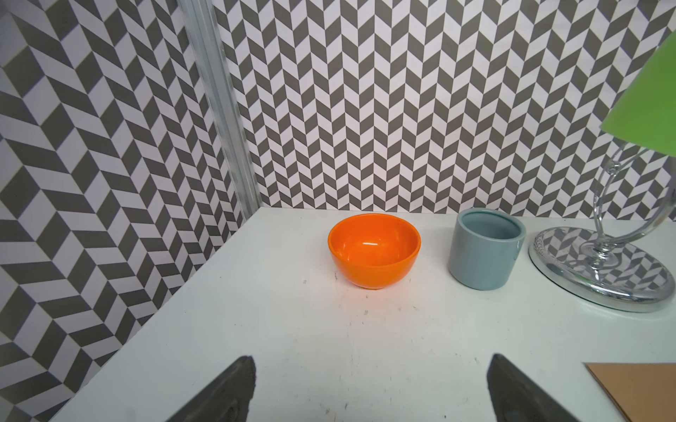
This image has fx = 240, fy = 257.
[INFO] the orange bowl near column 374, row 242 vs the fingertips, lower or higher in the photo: higher
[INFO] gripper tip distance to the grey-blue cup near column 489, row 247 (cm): 24
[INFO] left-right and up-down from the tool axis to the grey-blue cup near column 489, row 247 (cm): right by 16; down by 6
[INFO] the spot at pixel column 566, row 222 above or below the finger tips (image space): above
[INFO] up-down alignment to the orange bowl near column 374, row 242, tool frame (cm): down by 11
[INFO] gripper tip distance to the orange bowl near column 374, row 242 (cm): 29
